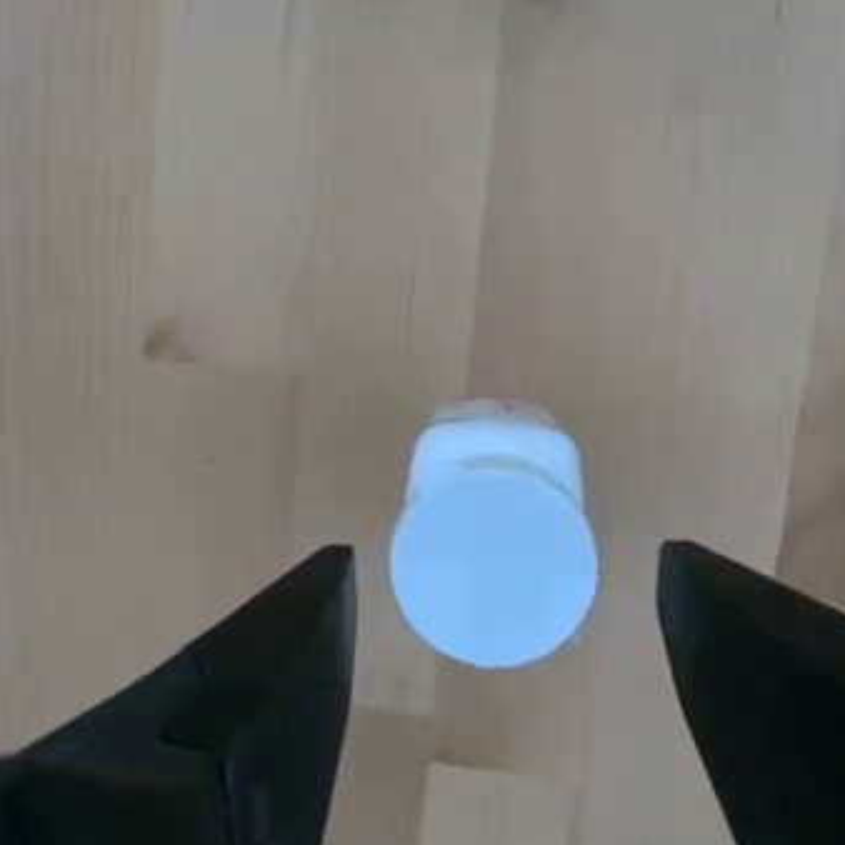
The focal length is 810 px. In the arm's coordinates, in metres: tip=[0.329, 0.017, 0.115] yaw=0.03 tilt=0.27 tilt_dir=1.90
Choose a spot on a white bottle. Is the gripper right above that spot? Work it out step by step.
White bottle: pixel (493, 551)
Going straight down, the gripper lands at: (510, 518)
Offset right in the image ≈ -0.003 m
Offset up in the image ≈ -0.007 m
Image right, in the arm's axes = (cos(yaw), sin(yaw)) = (cos(0.03), sin(0.03)) = (1.000, 0.030)
Image up, in the arm's axes = (-sin(yaw), cos(yaw)) = (-0.030, 1.000)
Move = offset right × image right + offset up × image up = -0.003 × (1.000, 0.030) + (-0.007) × (-0.030, 1.000) = (-0.003, -0.007) m
Goal = tip + move = (0.329, 0.017) + (-0.003, -0.007) = (0.326, 0.010) m
Distance to move = √((-0.003)² + (-0.007)²) = 0.008 m
Lined up (within 0.02 m)? 0.008 < 0.02, so yes
